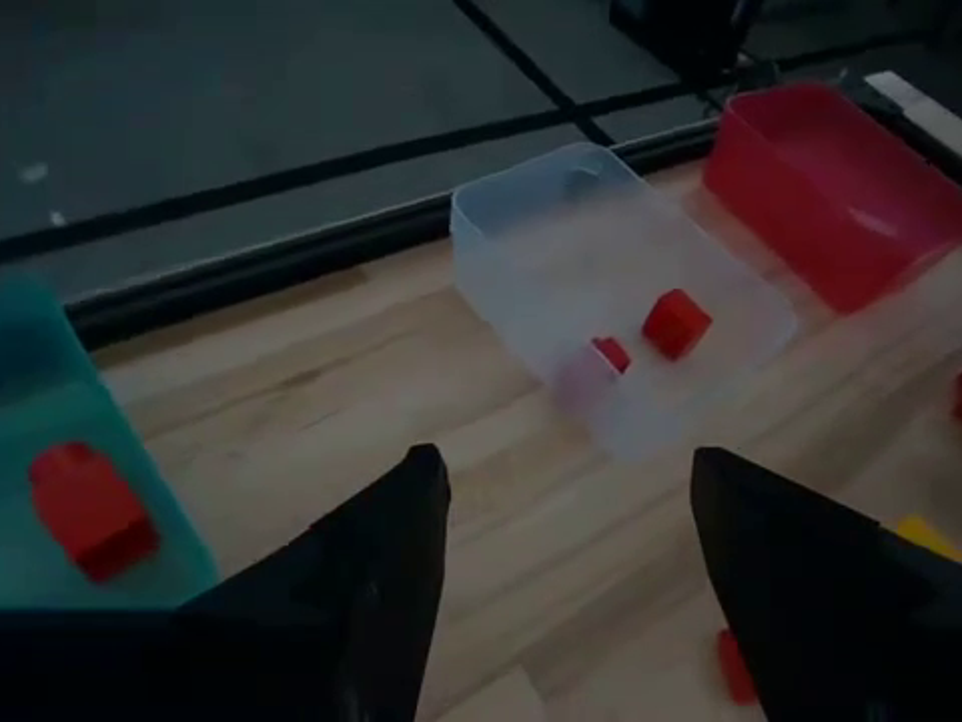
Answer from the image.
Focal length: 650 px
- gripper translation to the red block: left: 0.19 meters, down: 0.09 meters, forward: 0.13 meters
